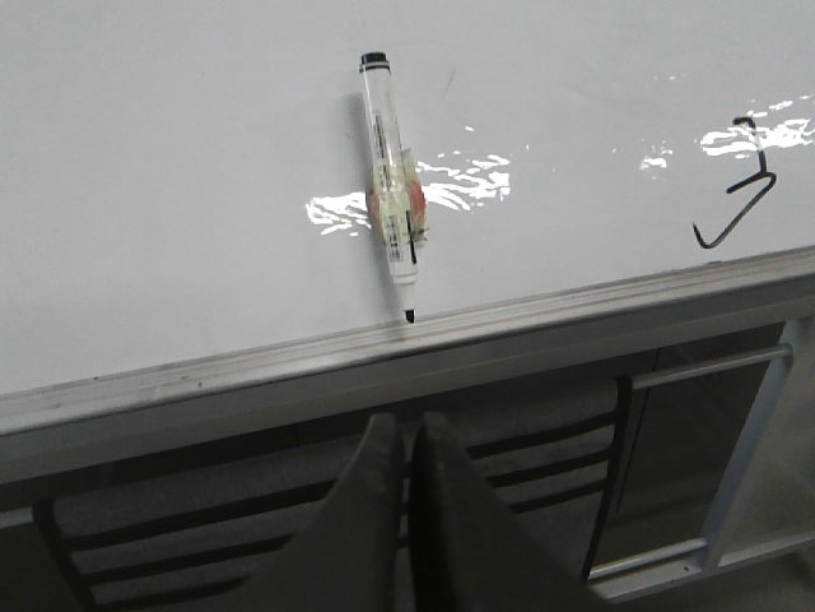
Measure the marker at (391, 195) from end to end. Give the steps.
Physical size ~ 13.6 cm
Edges: (369, 52), (412, 323)
Size in pixels = sqrt((412 - 369)**2 + (323 - 52)**2) = 274 px
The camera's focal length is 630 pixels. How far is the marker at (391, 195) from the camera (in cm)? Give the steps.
Depth = focal length * physical size / size in pixels = 630 * 13.6 / 274 = 31.3 cm
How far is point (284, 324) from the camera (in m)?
0.326
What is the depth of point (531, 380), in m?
0.433
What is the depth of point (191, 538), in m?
0.418
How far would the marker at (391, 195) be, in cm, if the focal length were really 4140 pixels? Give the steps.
Depth = focal length * physical size / size in pixels = 4140 * 13.6 / 274 = 205.5 cm
